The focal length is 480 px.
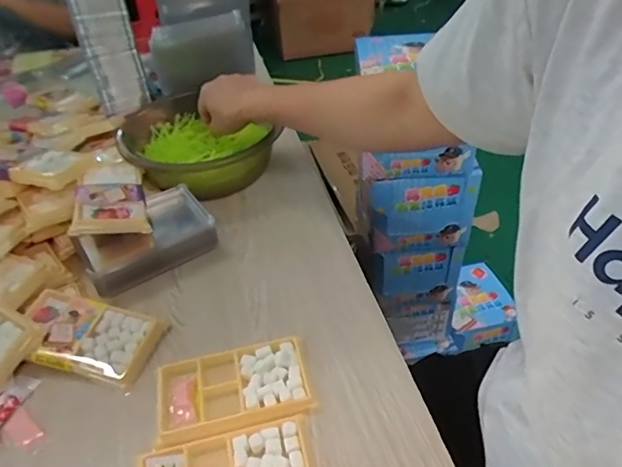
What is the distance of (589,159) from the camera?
0.737 ft

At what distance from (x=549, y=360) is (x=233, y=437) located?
0.251 m

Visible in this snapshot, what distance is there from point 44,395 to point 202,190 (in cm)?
29.3

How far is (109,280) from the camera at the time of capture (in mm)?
511

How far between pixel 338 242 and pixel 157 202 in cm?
22.0

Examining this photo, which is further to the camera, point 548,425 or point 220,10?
point 220,10

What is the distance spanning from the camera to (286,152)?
2.336 feet

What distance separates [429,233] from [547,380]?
1.520ft

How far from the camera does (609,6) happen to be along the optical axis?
8.37 inches

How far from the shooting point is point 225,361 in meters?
0.451

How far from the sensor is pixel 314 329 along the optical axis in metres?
0.481

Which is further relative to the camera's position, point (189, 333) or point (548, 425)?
point (189, 333)

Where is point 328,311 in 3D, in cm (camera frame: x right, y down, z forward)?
(1.8, 8.0, 49.8)

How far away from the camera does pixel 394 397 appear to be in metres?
0.416

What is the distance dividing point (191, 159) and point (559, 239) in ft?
1.795

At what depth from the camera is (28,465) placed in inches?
15.58

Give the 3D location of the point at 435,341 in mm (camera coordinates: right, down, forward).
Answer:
(234, 204, 912)

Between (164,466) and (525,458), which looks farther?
(164,466)

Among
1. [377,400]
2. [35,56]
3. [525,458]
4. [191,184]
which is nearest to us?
[525,458]

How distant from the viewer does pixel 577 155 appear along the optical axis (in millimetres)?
231

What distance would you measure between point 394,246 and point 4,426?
513mm

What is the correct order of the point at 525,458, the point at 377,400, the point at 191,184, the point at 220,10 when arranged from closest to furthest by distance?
the point at 525,458
the point at 377,400
the point at 191,184
the point at 220,10

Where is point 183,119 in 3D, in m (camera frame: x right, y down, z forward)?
(-0.194, -0.174, 0.740)
